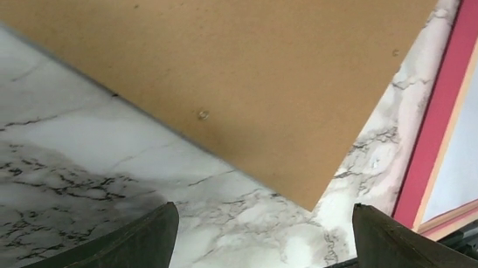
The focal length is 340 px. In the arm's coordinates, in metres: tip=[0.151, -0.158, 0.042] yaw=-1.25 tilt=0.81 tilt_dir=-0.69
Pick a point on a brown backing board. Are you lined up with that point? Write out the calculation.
Brown backing board: pixel (286, 47)
Where the gripper would land, going straight down: (223, 183)
Offset right in the image: about 0.040 m
Offset up in the image: about 0.061 m
Image right, in the arm's axes = (cos(yaw), sin(yaw)) = (cos(-1.25), sin(-1.25)) = (0.315, -0.949)
Image up, in the arm's axes = (-sin(yaw), cos(yaw)) = (0.949, 0.315)
Move = offset right * image right + offset up * image up = 0.040 * (0.315, -0.949) + 0.061 * (0.949, 0.315) = (0.070, -0.019) m
Target = tip + move = (0.151, -0.158) + (0.070, -0.019) = (0.221, -0.177) m
Length of the move = sqrt(0.070^2 + (-0.019)^2) = 0.073 m
Lined up (within 0.02 m)? 0.073 >= 0.02, so no
